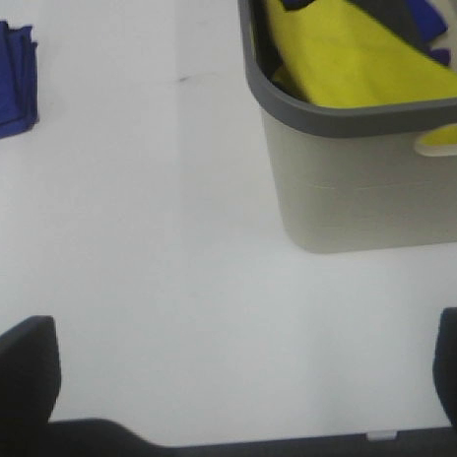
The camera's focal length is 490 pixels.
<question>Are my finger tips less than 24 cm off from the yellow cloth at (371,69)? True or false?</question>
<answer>False</answer>
